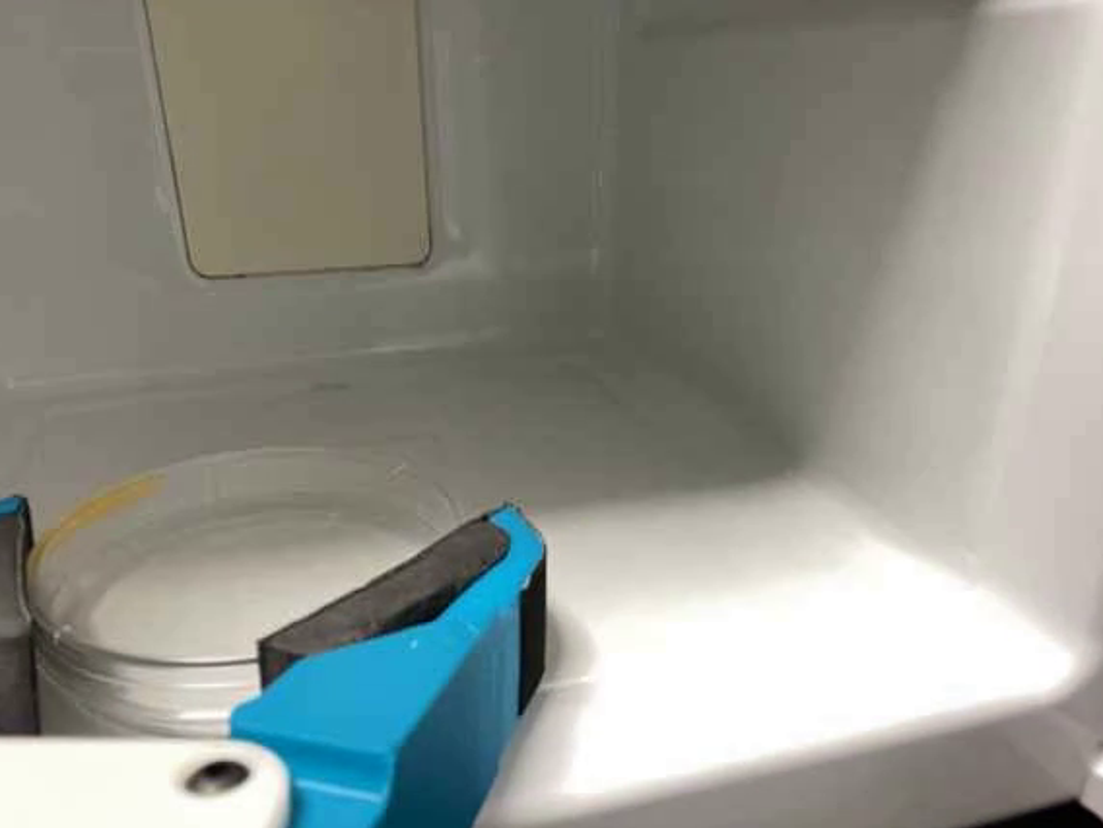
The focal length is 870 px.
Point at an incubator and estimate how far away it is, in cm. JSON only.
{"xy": [804, 331], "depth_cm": 26.3}
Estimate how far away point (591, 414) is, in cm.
30.8
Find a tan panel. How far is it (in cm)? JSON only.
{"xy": [294, 127], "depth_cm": 35.3}
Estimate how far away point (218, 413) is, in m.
0.33
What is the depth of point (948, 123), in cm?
19.1
